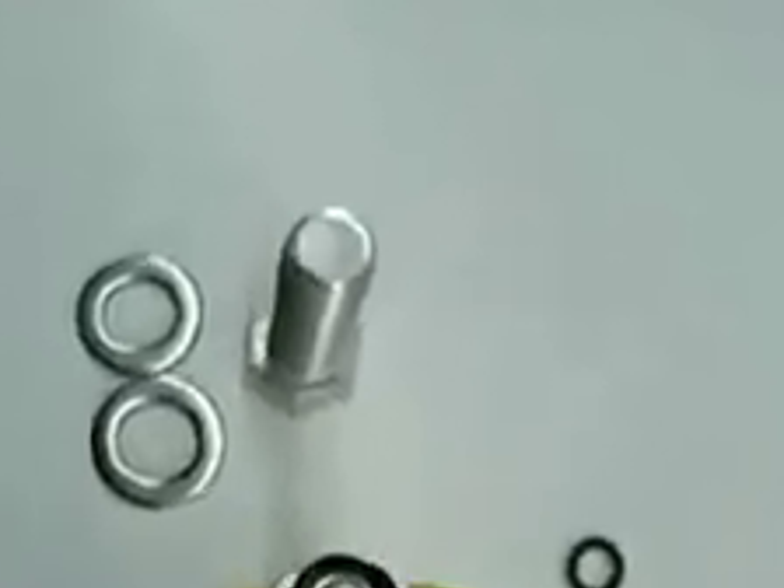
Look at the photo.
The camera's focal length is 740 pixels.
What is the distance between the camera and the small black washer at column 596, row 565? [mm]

The small black washer at column 596, row 565 sits about 188 millimetres away.

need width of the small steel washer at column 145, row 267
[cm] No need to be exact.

Somewhere near 4 centimetres.

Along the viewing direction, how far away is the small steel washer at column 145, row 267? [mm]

The camera is 216 millimetres from the small steel washer at column 145, row 267.

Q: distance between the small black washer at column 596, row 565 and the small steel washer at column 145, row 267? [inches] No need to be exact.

I get 6 inches.

